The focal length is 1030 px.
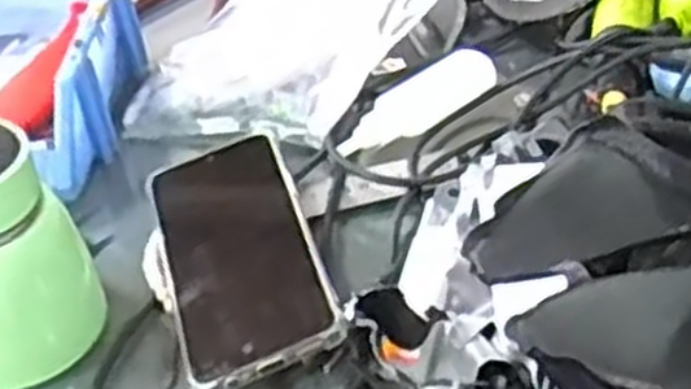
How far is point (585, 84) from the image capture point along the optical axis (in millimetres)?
660

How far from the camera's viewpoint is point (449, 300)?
0.535 m

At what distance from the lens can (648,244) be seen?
0.485 metres

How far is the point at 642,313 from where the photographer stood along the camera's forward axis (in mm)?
454

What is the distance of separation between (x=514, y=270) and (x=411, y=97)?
0.213 meters

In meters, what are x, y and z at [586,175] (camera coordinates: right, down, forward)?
(0.119, -0.009, 0.498)

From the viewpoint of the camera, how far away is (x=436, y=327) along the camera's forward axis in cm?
52.0

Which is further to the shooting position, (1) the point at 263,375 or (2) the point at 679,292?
(1) the point at 263,375

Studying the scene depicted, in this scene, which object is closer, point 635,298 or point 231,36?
point 635,298

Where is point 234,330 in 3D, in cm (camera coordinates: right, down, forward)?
(-5.3, 6.6, 52.5)

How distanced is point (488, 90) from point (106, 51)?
0.802ft

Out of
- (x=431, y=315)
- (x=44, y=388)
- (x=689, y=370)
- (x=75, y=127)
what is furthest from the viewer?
(x=75, y=127)

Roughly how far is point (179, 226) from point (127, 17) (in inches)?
7.48

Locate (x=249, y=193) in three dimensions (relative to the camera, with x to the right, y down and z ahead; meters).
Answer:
(-0.053, -0.001, 0.592)

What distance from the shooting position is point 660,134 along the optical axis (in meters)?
0.549

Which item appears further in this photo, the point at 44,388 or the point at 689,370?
the point at 44,388

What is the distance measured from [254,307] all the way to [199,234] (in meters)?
0.059

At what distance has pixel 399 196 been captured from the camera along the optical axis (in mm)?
597

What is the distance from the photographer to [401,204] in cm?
59.3

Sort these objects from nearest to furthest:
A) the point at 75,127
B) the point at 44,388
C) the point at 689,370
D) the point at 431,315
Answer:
the point at 689,370
the point at 431,315
the point at 44,388
the point at 75,127

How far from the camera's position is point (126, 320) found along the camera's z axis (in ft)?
1.866

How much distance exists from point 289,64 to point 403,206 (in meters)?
0.125

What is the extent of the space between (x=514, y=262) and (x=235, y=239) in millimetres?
159
